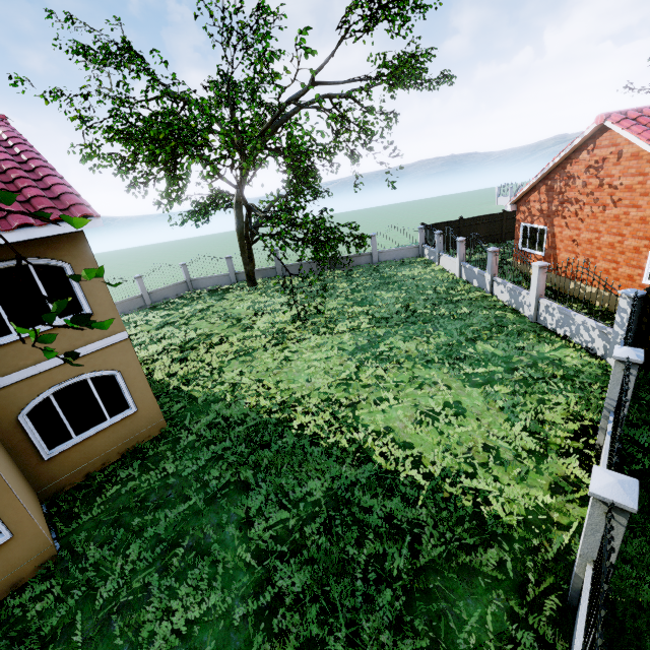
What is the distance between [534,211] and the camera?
52.6 feet

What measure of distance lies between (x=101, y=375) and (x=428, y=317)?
1234 cm

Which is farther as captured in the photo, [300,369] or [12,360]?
[300,369]

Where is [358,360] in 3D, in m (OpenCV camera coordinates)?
(1.26, 1.33, 12.36)

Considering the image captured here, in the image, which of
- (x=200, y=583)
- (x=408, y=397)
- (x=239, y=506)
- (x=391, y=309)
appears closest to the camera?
(x=200, y=583)

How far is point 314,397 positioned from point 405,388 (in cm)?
295

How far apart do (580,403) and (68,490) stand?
1347 cm

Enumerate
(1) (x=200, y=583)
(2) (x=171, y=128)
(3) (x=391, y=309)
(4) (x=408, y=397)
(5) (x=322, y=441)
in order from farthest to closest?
(2) (x=171, y=128)
(3) (x=391, y=309)
(4) (x=408, y=397)
(5) (x=322, y=441)
(1) (x=200, y=583)

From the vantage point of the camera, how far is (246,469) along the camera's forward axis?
316 inches

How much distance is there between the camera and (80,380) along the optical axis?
833 cm

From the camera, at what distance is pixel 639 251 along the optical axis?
1122cm

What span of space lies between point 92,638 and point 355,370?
8705 millimetres

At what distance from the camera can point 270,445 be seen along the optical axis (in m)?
8.87

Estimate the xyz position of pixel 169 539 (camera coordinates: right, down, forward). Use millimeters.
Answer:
(-3236, 4459, 6746)

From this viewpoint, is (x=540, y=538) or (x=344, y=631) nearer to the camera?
(x=344, y=631)

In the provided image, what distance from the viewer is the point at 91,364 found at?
332 inches

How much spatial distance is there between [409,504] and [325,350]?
24.0 ft

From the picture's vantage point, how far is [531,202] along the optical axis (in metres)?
16.1

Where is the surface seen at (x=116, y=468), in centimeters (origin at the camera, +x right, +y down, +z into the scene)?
(-564, 388, 878)

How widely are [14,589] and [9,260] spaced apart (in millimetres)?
6567

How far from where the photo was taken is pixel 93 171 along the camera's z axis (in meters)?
17.2

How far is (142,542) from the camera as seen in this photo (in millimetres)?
6664

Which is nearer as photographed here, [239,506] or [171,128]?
[239,506]
